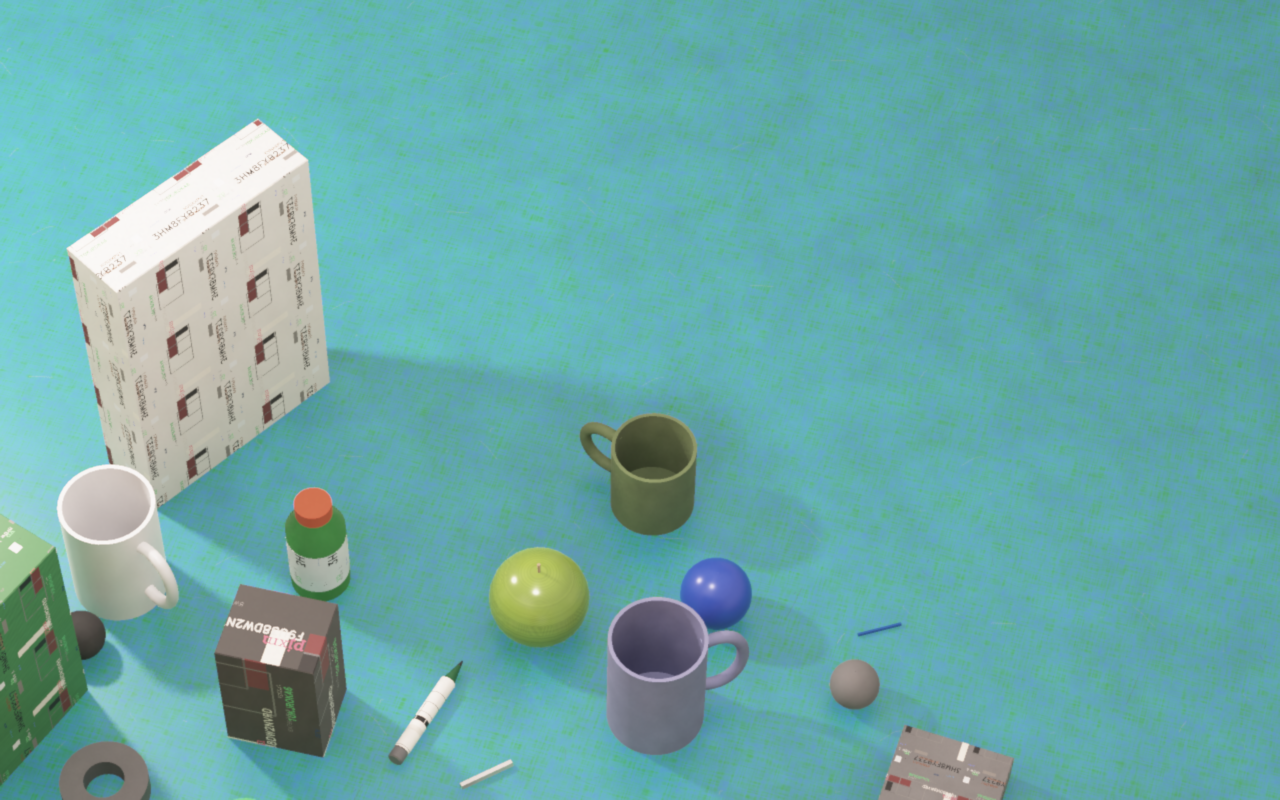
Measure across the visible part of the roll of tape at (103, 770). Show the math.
True size ≈ 6.6 cm
Edges: (62, 770), (147, 770)
Size in the image = 147 − 62 = 85 px
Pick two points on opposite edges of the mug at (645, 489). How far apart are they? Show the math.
True size ≈ 9.8 cm
Edges: (634, 417), (652, 535)
Size in the image = √((652 − 634)² + (535 − 417)²) = 119 px
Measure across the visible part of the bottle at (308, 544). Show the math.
True size ≈ 4.8 cm
Edges: (287, 547), (347, 541)
Size in the image = √((347 − 287)² + (547 − 541)²) = 60 px
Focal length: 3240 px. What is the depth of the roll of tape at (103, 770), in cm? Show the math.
Distance from the camera = focal length × true size / size in the image = 3240 × 6.6 / 85 = 251.6 cm
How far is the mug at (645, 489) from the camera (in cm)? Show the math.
Distance from the camera = focal length × true size / size in the image = 3240 × 9.8 / 119 = 266.8 cm
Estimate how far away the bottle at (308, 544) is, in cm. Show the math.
Distance from the camera = focal length × true size / size in the image = 3240 × 4.8 / 60 = 259.2 cm
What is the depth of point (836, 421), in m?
2.757
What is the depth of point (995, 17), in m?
3.044
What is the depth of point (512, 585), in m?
2.569
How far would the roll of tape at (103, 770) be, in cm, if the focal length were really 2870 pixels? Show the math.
Distance from the camera = focal length × true size / size in the image = 2870 × 6.6 / 85 = 222.8 cm
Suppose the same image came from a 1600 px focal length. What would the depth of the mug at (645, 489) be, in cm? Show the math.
Distance from the camera = focal length × true size / size in the image = 1600 × 9.8 / 119 = 131.8 cm
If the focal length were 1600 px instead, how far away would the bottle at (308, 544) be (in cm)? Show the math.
Distance from the camera = focal length × true size / size in the image = 1600 × 4.8 / 60 = 128.0 cm
